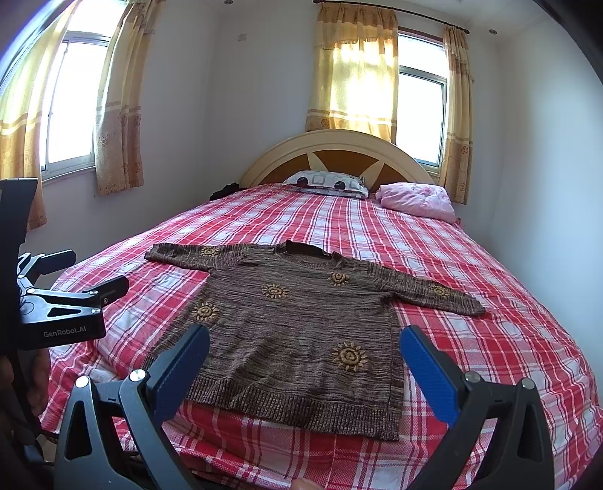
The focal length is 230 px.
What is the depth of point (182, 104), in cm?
156.7
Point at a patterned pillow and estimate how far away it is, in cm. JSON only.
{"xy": [311, 181], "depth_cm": 165.7}
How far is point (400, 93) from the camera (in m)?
1.572
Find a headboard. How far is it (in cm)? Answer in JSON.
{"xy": [357, 153], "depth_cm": 180.6}
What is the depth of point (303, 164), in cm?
194.6
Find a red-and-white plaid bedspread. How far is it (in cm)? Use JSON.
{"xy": [214, 432], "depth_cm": 23.1}
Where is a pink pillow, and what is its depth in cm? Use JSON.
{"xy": [417, 199], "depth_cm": 143.7}
